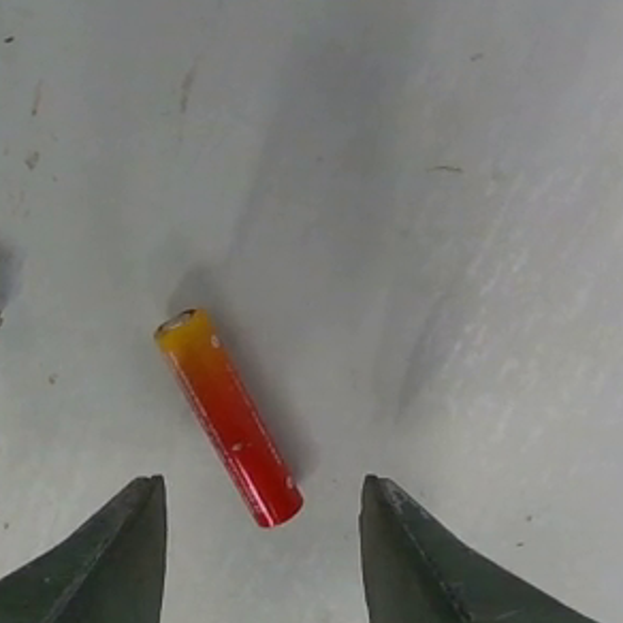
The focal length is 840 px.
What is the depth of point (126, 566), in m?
0.110
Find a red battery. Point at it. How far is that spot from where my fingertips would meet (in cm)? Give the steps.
Where the fingertips would meet: at (260, 494), depth ≈ 14.9 cm
Red battery: at (227, 417), depth ≈ 15.0 cm
Forward = object depth - fingertip depth = 15.0 - 14.9 = 0.1 cm
Right of the fingertips ≈ -0.6 cm
Down from the fingertips ≈ -1.4 cm
Total distance = √(forward² + right² + down²) = √(0.1² + (-0.6)² + (-1.4)²) = 1.5 cm
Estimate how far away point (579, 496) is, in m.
0.163
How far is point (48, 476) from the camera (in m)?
0.166
